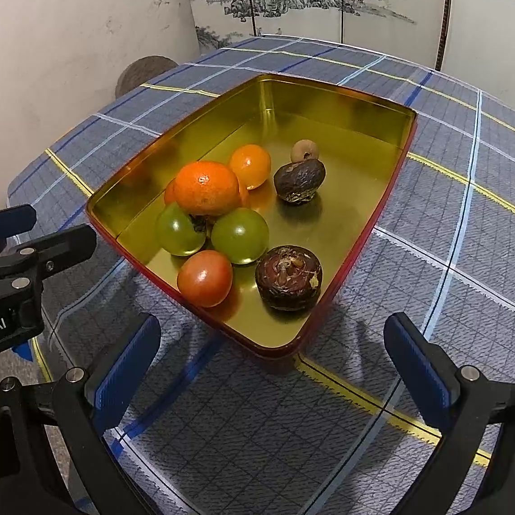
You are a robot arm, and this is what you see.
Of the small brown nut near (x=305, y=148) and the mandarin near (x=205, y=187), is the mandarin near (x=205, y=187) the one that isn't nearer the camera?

No

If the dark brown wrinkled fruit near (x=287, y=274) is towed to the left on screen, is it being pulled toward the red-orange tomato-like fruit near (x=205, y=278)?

Yes

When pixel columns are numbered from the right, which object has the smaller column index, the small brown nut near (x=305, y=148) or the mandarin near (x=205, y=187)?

The small brown nut

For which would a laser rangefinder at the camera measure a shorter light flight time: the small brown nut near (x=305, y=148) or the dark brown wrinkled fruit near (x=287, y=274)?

The dark brown wrinkled fruit

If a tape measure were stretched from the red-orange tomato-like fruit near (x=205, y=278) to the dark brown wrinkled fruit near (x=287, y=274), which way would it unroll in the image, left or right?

Right

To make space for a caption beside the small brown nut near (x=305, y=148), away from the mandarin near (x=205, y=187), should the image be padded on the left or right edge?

Right

